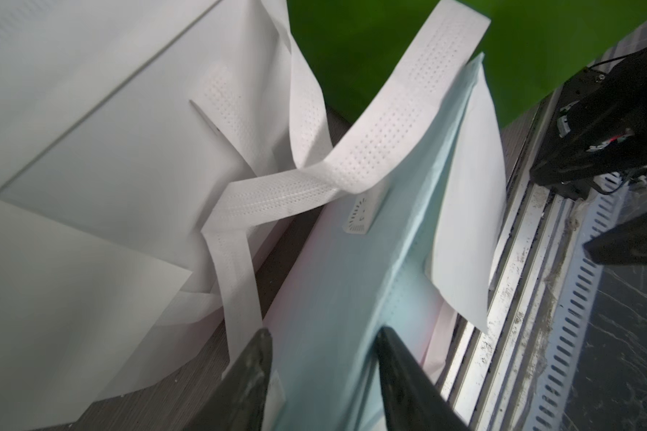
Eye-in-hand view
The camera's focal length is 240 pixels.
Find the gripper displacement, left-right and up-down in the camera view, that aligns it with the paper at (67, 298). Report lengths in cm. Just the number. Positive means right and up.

(-10.8, 0.7)

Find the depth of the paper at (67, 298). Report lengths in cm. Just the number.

10.4

